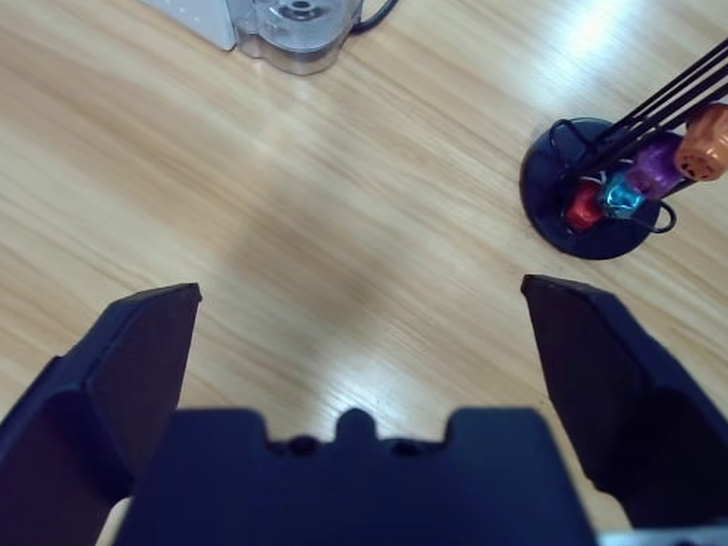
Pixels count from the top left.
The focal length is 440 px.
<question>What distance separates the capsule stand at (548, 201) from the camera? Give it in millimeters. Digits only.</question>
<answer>332</answer>
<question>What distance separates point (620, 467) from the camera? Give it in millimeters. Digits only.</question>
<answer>81</answer>
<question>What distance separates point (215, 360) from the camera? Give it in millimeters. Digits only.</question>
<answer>292</answer>
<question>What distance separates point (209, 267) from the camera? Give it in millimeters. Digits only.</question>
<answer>303</answer>
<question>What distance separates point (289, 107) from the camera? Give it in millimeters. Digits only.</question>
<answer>331</answer>
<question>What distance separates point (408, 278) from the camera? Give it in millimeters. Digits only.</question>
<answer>320</answer>
